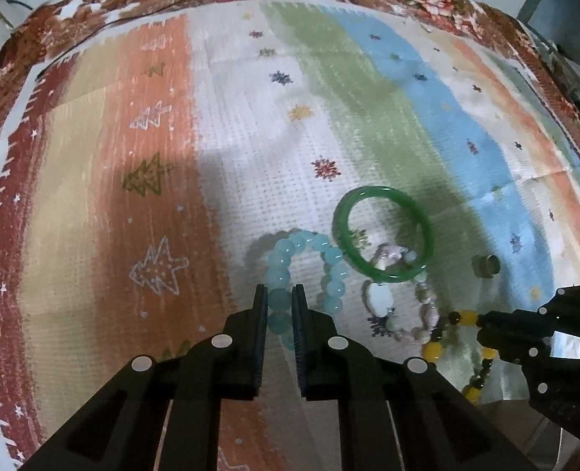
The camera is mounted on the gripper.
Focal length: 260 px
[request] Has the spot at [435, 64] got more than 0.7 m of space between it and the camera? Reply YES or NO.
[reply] NO.
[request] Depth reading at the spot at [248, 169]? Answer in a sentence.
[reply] I'd say 0.180 m.
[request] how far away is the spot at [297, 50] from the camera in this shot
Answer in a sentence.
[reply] The spot at [297, 50] sits about 0.250 m away.
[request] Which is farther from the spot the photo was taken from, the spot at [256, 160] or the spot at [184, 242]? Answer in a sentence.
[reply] My answer is the spot at [256, 160].
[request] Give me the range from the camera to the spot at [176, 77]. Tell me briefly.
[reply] About 0.210 m.
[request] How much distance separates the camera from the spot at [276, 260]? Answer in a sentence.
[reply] I'd estimate 0.158 m.
